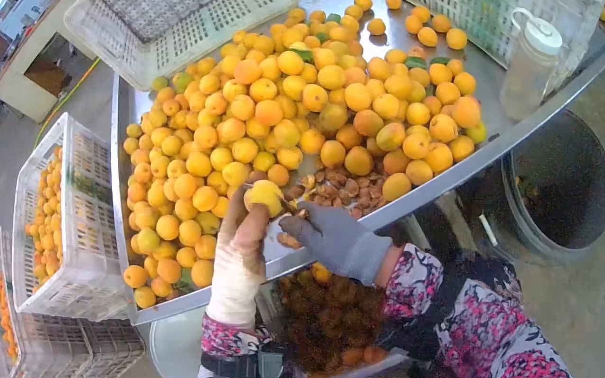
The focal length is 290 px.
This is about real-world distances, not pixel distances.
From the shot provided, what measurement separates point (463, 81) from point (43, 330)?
1168mm

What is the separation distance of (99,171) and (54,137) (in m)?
0.220

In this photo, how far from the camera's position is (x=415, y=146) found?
0.395 meters

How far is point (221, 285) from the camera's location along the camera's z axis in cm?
30.6

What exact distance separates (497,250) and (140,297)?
73.7 centimetres

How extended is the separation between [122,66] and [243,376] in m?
0.766

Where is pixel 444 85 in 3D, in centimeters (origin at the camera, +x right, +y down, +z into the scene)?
(24.9, -17.2, 43.5)

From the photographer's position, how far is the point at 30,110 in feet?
4.597

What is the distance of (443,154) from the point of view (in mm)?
402

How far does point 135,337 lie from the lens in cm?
84.2

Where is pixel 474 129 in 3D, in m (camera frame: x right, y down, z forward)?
(0.275, -0.089, 0.396)

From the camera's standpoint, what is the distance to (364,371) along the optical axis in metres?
0.437

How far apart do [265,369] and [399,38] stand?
68.9 centimetres

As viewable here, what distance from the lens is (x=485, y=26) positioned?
421mm

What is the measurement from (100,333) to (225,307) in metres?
0.778

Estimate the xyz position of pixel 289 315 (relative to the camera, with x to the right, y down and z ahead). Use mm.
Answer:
(-22, 266, 569)

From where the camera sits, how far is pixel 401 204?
1.264ft

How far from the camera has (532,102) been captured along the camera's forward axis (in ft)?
1.305
